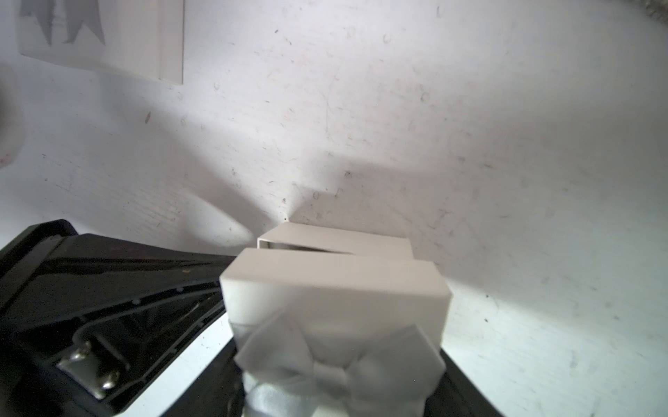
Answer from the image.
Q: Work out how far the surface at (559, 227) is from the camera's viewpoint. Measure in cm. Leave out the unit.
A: 10.5
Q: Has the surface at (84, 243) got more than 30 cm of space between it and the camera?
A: no
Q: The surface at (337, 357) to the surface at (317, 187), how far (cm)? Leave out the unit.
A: 7.8
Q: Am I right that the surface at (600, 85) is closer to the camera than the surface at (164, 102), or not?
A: yes
